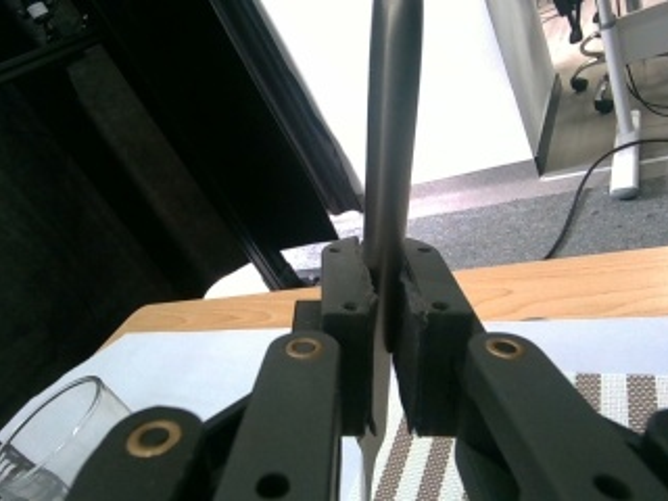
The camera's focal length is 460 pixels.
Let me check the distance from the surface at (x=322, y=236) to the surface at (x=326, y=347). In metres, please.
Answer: The surface at (x=322, y=236) and the surface at (x=326, y=347) sit about 1.45 m from each other.
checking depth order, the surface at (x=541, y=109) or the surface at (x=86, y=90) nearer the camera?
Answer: Between the surface at (x=86, y=90) and the surface at (x=541, y=109), the nearer to the camera turns out to be the surface at (x=86, y=90).
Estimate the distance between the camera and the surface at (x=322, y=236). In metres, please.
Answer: The image puts the surface at (x=322, y=236) at a depth of 1.52 m.
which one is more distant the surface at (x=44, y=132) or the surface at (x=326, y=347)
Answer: When the surface at (x=44, y=132) and the surface at (x=326, y=347) are compared by camera distance, the farther is the surface at (x=44, y=132).
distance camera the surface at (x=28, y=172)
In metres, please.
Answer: From where the picture was taken, the surface at (x=28, y=172) is about 1.15 m away.
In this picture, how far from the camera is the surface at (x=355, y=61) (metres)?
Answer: The depth of the surface at (x=355, y=61) is 1.64 m.
